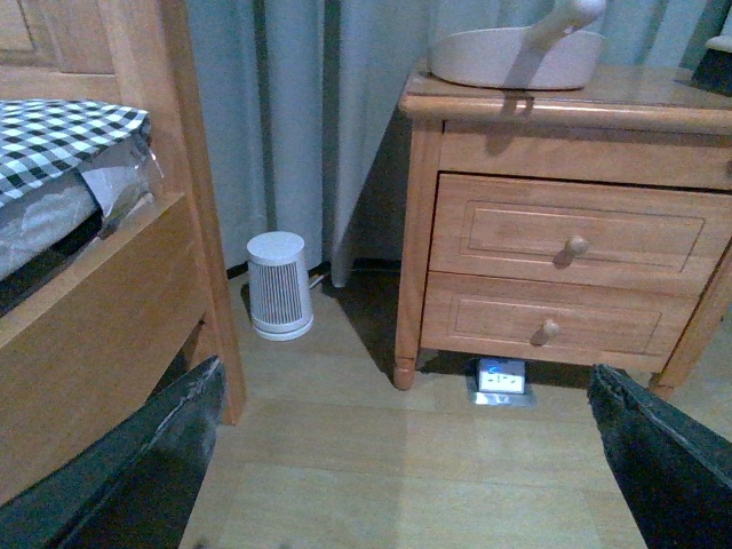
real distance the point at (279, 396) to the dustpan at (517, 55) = 24.8 inches
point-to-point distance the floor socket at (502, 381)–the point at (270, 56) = 28.2 inches
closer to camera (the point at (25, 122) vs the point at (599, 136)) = The point at (25, 122)
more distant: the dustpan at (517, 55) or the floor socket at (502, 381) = The floor socket
